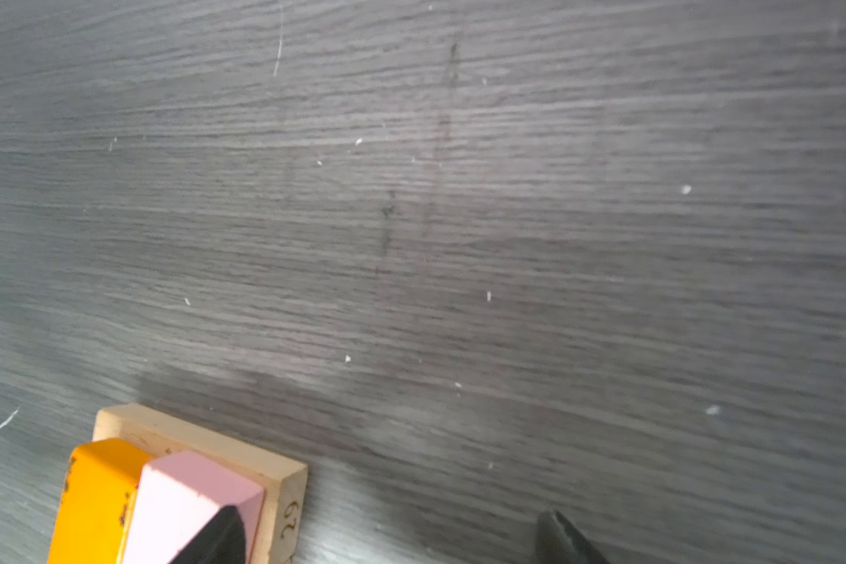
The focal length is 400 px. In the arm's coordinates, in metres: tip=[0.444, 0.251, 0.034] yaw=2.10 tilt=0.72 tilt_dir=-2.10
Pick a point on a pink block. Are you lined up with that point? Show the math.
Pink block: pixel (189, 487)
Spot straight below the gripper: (409, 505)
Error right in the image ~ -0.047 m
Error up in the image ~ 0.008 m
Image right, in the arm's axes = (cos(yaw), sin(yaw)) = (cos(2.10), sin(2.10)) = (-0.505, 0.863)
Image up, in the arm's axes = (-sin(yaw), cos(yaw)) = (-0.863, -0.505)
Move = error right * image right + error up * image up = -0.047 * (-0.505, 0.863) + 0.008 * (-0.863, -0.505) = (0.017, -0.045) m
New position = tip + move = (0.444, 0.251) + (0.017, -0.045) = (0.461, 0.206) m
Length of the move = sqrt(0.017**2 + (-0.045)**2) = 0.048 m
Lined up (within 0.02 m)? 0.048 >= 0.02, so no
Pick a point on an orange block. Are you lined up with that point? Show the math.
Orange block: pixel (105, 465)
Spot straight below the gripper: (409, 505)
Error right in the image ~ -0.080 m
Error up in the image ~ 0.011 m
Image right, in the arm's axes = (cos(yaw), sin(yaw)) = (cos(2.10), sin(2.10)) = (-0.505, 0.863)
Image up, in the arm's axes = (-sin(yaw), cos(yaw)) = (-0.863, -0.505)
Move = error right * image right + error up * image up = -0.080 * (-0.505, 0.863) + 0.011 * (-0.863, -0.505) = (0.031, -0.075) m
New position = tip + move = (0.444, 0.251) + (0.031, -0.075) = (0.475, 0.176) m
Length of the move = sqrt(0.031**2 + (-0.075)**2) = 0.081 m
Lined up (within 0.02 m)? 0.081 >= 0.02, so no
